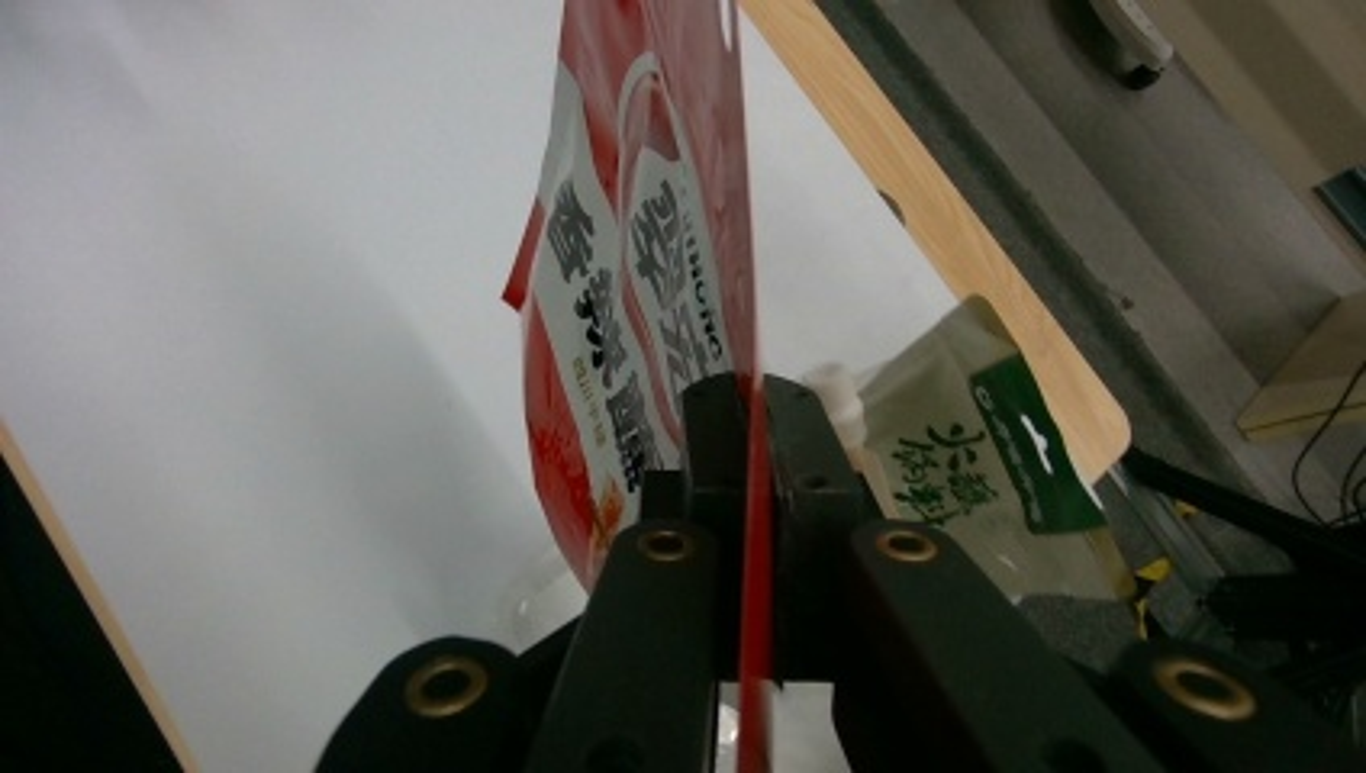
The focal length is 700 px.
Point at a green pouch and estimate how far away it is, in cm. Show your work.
Pixel: (971, 468)
Opposite edges: (910, 347), (1038, 593)
Span in pixels = √((1038 − 910)² + (593 − 347)²) = 277 px
Physical span ≈ 12.4 cm
Distance from the camera = focal length × physical span ÷ span in pixels = 700 × 12.4 ÷ 277 = 31.3 cm
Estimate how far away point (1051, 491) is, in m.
0.278
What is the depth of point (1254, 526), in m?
1.129
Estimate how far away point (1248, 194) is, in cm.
163.4
